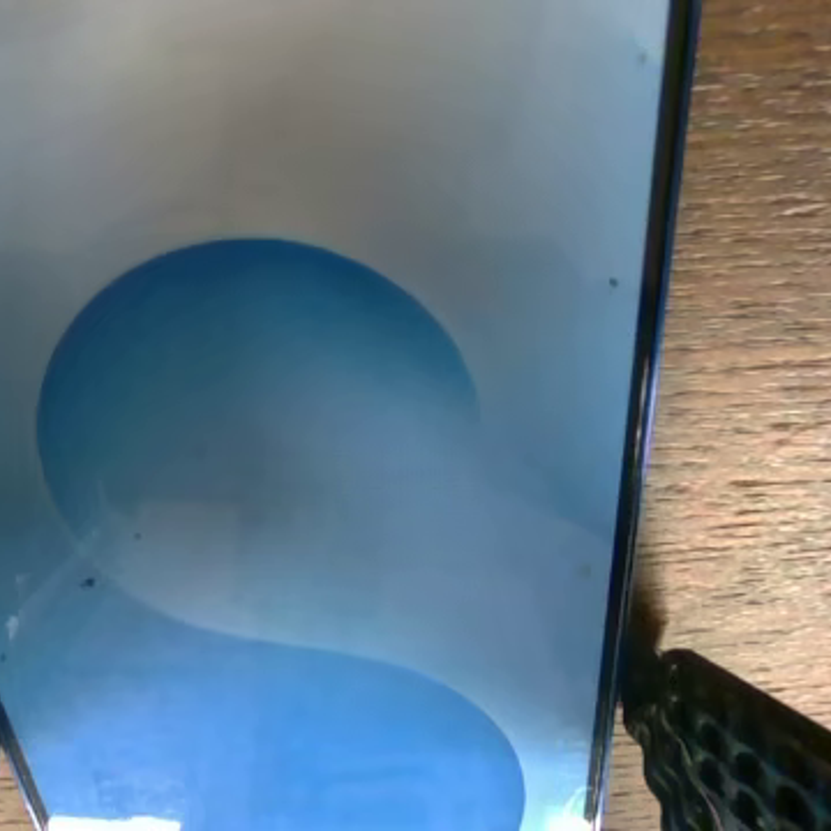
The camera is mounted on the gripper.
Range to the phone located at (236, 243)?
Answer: 2.7 inches
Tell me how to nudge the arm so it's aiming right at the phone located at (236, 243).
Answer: left: 0.3 inches, then up: 2.2 inches
